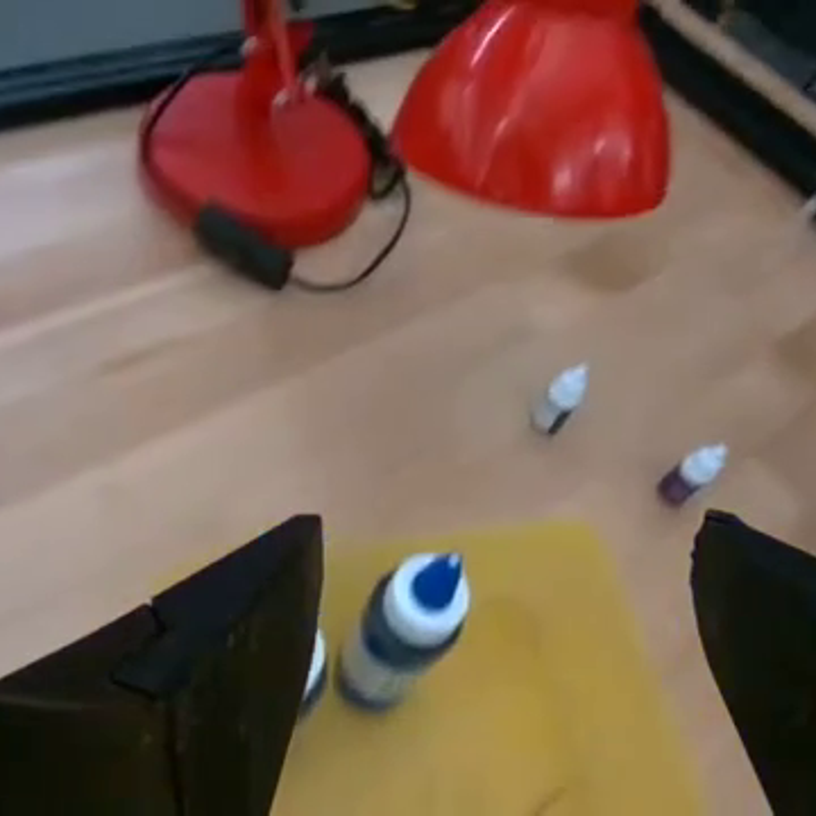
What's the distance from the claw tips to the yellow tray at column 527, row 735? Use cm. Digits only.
25.2
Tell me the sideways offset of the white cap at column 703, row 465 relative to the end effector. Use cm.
right 14.6
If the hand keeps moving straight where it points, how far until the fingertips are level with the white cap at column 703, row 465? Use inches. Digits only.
10.6
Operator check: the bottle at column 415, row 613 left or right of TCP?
left
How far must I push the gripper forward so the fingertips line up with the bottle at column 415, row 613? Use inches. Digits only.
4.3
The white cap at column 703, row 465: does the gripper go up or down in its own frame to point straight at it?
down
